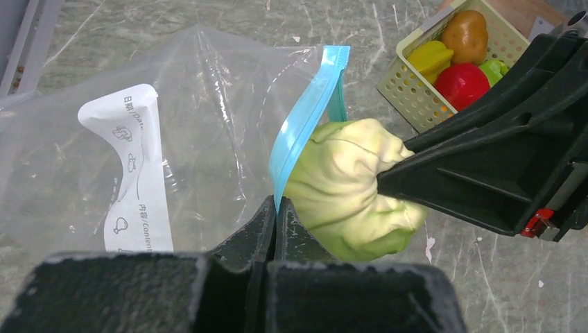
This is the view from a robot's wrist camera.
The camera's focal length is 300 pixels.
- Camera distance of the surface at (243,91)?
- 35.5 centimeters
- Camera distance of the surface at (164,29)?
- 41.8 centimeters
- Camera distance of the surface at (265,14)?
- 46.4 centimeters
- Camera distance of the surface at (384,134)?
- 17.7 centimeters
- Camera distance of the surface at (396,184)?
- 17.5 centimeters
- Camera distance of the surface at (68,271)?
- 3.3 centimeters
